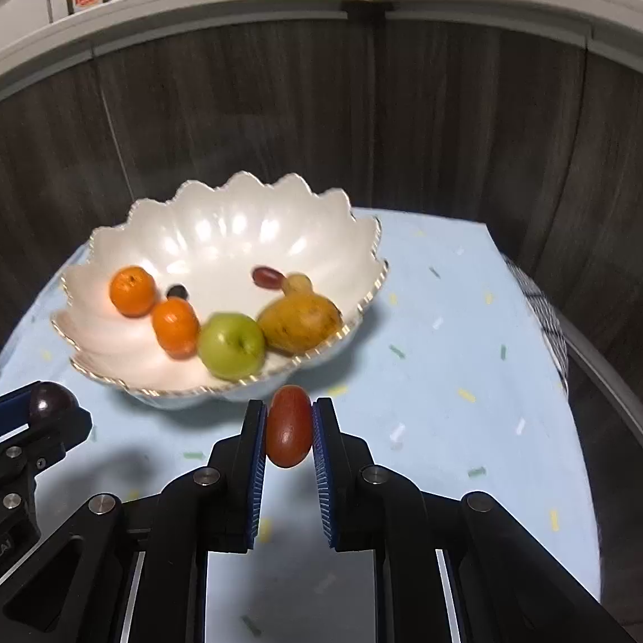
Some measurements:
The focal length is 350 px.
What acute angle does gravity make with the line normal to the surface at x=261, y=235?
around 39°
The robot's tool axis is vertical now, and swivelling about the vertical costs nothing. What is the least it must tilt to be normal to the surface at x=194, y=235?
around 45°
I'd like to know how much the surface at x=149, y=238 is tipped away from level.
around 55°
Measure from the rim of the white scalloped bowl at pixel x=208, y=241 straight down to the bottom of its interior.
around 6 cm
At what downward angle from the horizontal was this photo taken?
around 47°
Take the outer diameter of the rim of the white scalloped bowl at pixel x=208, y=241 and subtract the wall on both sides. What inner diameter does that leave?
around 26 cm
